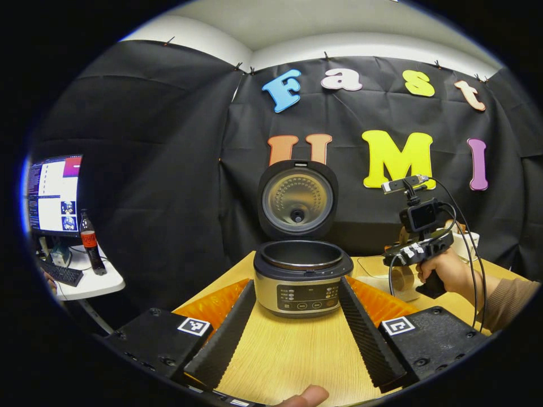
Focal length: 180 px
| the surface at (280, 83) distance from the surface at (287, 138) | 0.426 metres |
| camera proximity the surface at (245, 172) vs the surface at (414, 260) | The surface at (414, 260) |
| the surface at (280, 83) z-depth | 0.816 metres |
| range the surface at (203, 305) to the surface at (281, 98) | 1.036 metres |
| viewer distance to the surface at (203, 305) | 0.097 metres |
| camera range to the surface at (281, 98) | 0.826 metres |
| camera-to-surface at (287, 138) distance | 0.816 metres |
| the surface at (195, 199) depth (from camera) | 0.848 metres |
